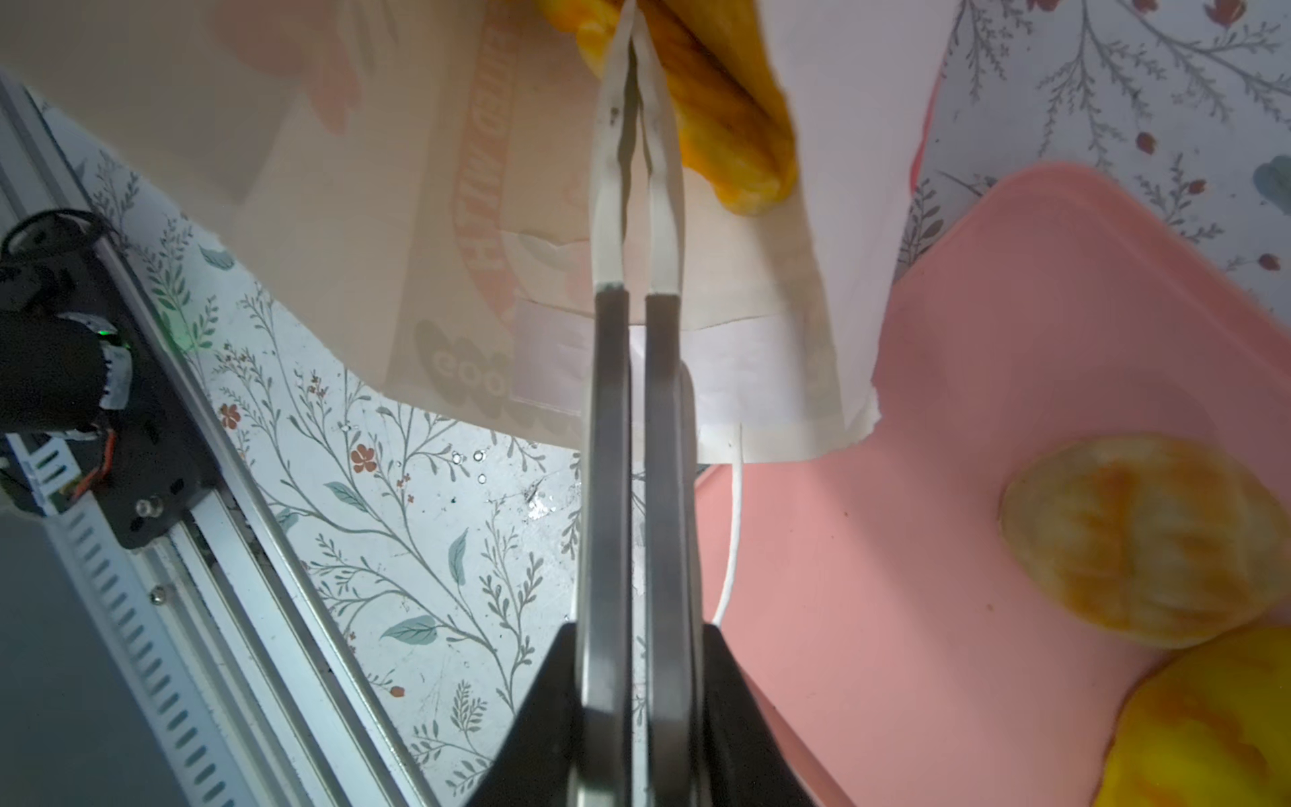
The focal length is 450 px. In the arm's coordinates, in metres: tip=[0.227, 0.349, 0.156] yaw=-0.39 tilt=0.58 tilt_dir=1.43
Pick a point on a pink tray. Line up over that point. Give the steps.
Pink tray: pixel (1064, 326)
Spot straight below the gripper: (636, 650)
Error right in the image ≈ 0.177 m
Error up in the image ≈ 0.088 m
Image right, in the arm's axes = (cos(yaw), sin(yaw)) = (cos(-0.39), sin(-0.39)) = (0.925, -0.380)
Image up, in the arm's axes = (-sin(yaw), cos(yaw)) = (0.380, 0.925)
Move = error right · image right + error up · image up = 0.177 · (0.925, -0.380) + 0.088 · (0.380, 0.925) = (0.197, 0.014) m
Goal = tip + move = (0.227, 0.349) + (0.197, 0.014) = (0.424, 0.363) m
Distance to move = √(0.197² + 0.014²) = 0.197 m
Lined up before the move (within 0.02 m)? 0.197 ≥ 0.02, so no
